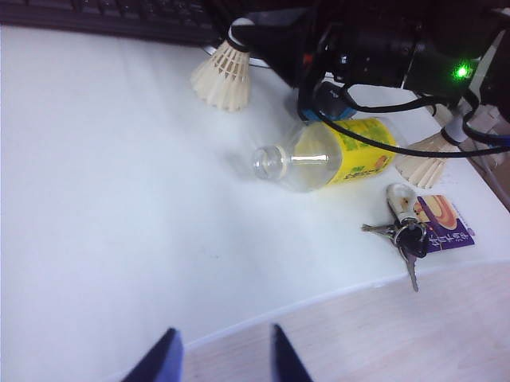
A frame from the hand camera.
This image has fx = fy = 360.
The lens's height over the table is 23.9cm.
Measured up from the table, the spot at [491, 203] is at 0.0cm.
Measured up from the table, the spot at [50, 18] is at 1.7cm.
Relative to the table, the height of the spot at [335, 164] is 4.6cm.
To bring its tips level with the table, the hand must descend 14.5cm.
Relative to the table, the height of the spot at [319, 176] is 3.1cm.
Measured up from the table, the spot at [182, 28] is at 2.5cm.
